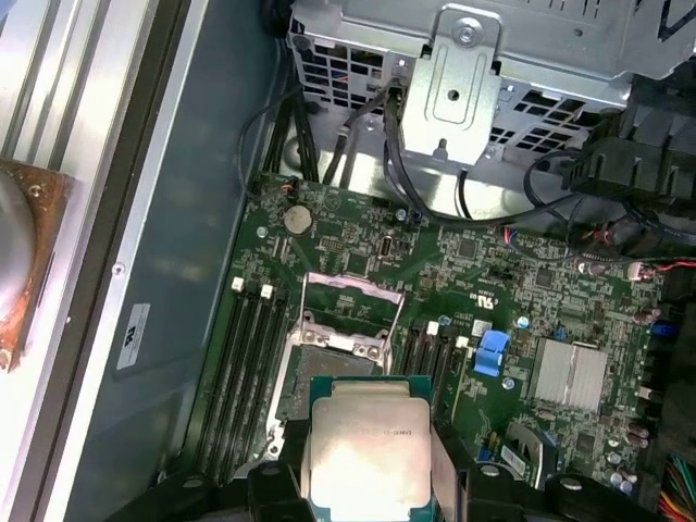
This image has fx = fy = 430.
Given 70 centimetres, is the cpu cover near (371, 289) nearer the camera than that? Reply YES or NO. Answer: YES
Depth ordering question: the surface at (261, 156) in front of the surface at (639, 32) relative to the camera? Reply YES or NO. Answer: NO
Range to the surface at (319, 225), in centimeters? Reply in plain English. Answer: The estimated depth of the surface at (319, 225) from the camera is 31.2 centimetres.
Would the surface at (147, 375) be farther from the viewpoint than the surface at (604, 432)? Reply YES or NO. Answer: NO
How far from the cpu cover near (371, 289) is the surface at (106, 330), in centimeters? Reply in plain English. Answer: The estimated distance from the cpu cover near (371, 289) to the surface at (106, 330) is 18.3 centimetres.
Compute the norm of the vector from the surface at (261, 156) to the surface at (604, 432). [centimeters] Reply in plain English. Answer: The estimated distance from the surface at (604, 432) to the surface at (261, 156) is 31.8 centimetres.
